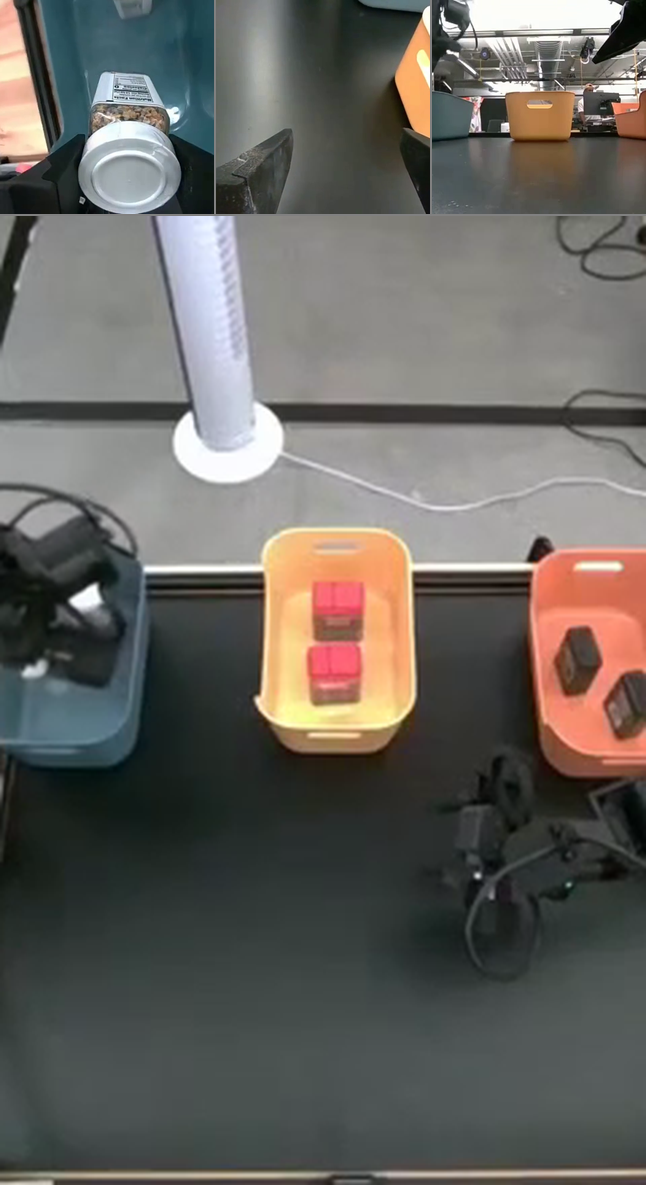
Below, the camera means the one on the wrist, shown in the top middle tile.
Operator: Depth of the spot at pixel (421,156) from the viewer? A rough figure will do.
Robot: Around 3 inches.
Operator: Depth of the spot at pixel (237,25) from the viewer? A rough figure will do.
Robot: Around 13 inches.
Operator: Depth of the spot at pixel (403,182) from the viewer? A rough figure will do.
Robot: Around 10 inches.
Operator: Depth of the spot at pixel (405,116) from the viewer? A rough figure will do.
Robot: Around 12 inches.
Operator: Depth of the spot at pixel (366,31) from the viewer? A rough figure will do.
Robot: Around 15 inches.
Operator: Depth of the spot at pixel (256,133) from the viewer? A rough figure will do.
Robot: Around 10 inches.
